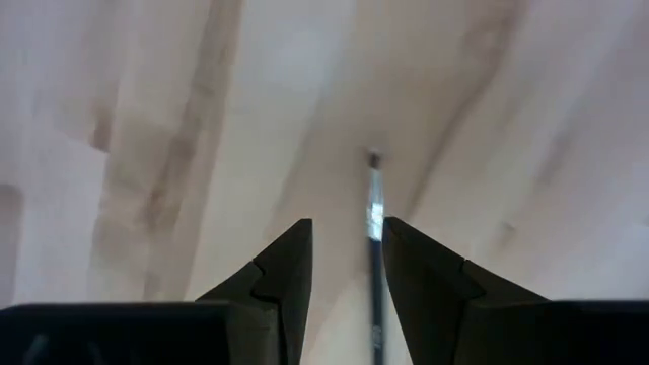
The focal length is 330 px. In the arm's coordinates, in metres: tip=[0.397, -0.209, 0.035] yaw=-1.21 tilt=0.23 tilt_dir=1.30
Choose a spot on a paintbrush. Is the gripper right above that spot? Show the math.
Paintbrush: pixel (374, 228)
Going straight down, the gripper lands at: (364, 203)
Gap right in the image ~ 0.005 m
Gap up in the image ~ -0.012 m
Image right, in the arm's axes = (cos(yaw), sin(yaw)) = (cos(-1.21), sin(-1.21)) = (0.353, -0.936)
Image up, in the arm's axes = (-sin(yaw), cos(yaw)) = (0.936, 0.353)
Move = gap right * image right + gap up * image up = 0.005 * (0.353, -0.936) + (-0.012) * (0.936, 0.353) = (-0.009, -0.009) m
New position = tip + move = (0.397, -0.209) + (-0.009, -0.009) = (0.388, -0.218) m
Length of the move = sqrt((-0.009)**2 + (-0.009)**2) = 0.013 m
Lined up (within 0.02 m)? 0.013 < 0.02, so yes
